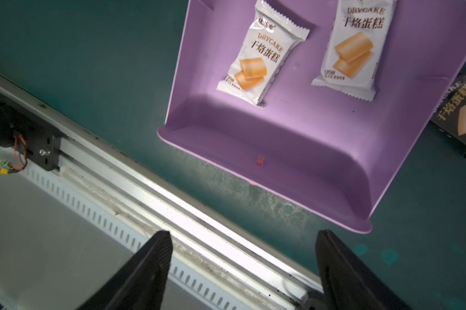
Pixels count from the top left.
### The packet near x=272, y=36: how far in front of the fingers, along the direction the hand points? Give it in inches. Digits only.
5.5

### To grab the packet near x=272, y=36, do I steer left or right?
right

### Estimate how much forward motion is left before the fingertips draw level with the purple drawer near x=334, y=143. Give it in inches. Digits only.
4.5

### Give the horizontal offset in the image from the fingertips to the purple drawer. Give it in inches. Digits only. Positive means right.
3.8

